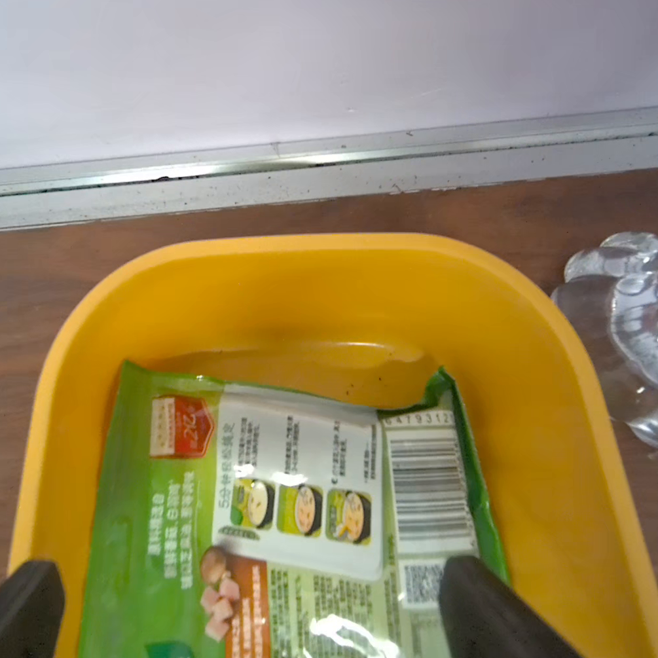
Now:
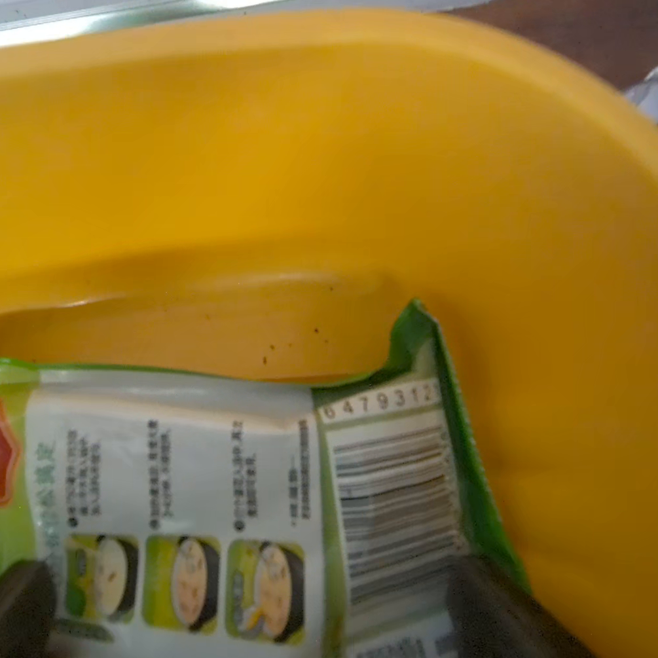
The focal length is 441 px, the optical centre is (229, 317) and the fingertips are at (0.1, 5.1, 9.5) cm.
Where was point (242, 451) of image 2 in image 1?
[339, 437]
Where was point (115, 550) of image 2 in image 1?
[261, 489]
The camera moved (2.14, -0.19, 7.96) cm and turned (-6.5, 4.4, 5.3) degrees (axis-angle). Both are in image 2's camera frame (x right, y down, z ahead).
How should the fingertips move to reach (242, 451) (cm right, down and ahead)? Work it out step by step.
Same point in image 1: (339, 437)
Lens distortion: small, but non-square pixels can throw off triangulation
Depth ≈ 9.6 cm
Right of the camera ≈ 0.3 cm
Down from the camera ≈ 2.7 cm
From the fingertips = (right, down, depth) - fingertips = (0.3, 2.7, 9.6) - (0.1, 5.1, 9.5) = (0.2, -2.4, 0.1) cm
Between the fingers? no
